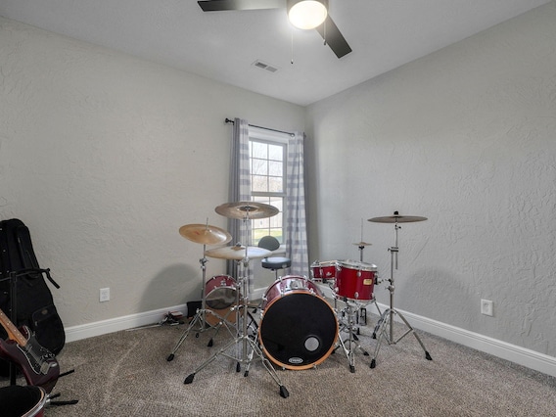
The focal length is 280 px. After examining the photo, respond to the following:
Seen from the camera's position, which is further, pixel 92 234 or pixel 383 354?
pixel 92 234

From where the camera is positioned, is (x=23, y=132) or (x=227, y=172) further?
(x=227, y=172)

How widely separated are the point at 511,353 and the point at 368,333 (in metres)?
1.06

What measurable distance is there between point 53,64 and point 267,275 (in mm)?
2957

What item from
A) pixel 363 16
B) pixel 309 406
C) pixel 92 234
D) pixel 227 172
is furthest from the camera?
pixel 227 172

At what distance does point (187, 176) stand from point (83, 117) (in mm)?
1000

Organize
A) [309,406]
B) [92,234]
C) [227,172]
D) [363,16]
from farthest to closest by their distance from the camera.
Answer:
[227,172] → [92,234] → [363,16] → [309,406]

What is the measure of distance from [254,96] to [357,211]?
74.7 inches

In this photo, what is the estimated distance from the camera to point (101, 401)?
5.57ft

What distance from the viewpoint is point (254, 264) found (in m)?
3.51

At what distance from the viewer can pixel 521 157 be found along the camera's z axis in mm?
2048

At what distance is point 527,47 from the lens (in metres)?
2.01

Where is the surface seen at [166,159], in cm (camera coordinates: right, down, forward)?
(-113, -50, 294)

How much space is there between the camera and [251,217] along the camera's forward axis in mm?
2094

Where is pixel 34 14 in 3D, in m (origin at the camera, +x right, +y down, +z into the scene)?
(-1.82, -1.46, 2.21)

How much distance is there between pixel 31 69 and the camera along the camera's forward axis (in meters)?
2.34

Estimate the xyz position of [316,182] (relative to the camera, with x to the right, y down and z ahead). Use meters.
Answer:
(0.53, -0.35, 3.83)

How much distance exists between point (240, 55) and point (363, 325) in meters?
2.86

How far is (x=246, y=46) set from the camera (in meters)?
2.56

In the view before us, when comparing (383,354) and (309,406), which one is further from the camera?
(383,354)

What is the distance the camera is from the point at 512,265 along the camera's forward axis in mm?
2087

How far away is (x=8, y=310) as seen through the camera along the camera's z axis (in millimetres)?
2005

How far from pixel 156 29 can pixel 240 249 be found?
192cm
